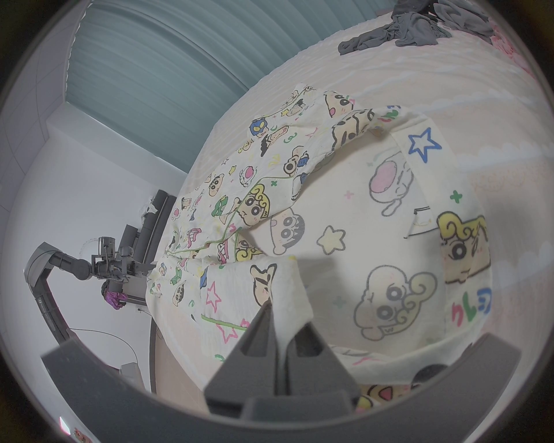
Q1. Given pixel (387, 170) and pixel (173, 153), return the one closer to the camera.
A1. pixel (387, 170)

Q2. Given pixel (184, 303) and pixel (332, 303), return the one closer to the camera.
A2. pixel (332, 303)

Q3. Given pixel (367, 165) and pixel (413, 240), return the one closer to the camera.
A3. pixel (413, 240)

Q4. Say the depth of pixel (275, 213). [millimetres]
A4. approx. 155 mm

